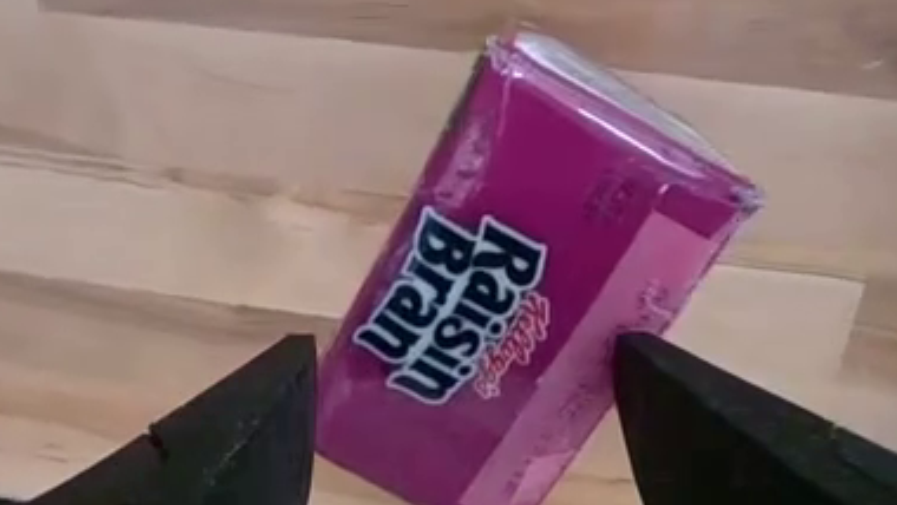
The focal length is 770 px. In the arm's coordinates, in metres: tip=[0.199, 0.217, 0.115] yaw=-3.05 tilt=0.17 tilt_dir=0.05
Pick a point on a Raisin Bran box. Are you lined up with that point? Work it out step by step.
Raisin Bran box: pixel (574, 211)
Where the gripper would land: (478, 355)
Gap right in the picture ≈ 0.012 m
Gap up in the picture ≈ 0.022 m
Picture right, in the arm's axes = (cos(yaw), sin(yaw)) = (cos(-3.05), sin(-3.05)) = (-0.996, -0.091)
Picture up, in the arm's axes = (-sin(yaw), cos(yaw)) = (0.091, -0.996)
Move = gap right · picture right + gap up · picture up = 0.012 · (-0.996, -0.091) + 0.022 · (0.091, -0.996) = (-0.010, -0.023) m
New position = tip + move = (0.199, 0.217) + (-0.010, -0.023) = (0.189, 0.194) m
Distance to move = √((-0.010)² + (-0.023)²) = 0.025 m
Lined up (within 0.02 m)? 0.025 ≥ 0.02, so no
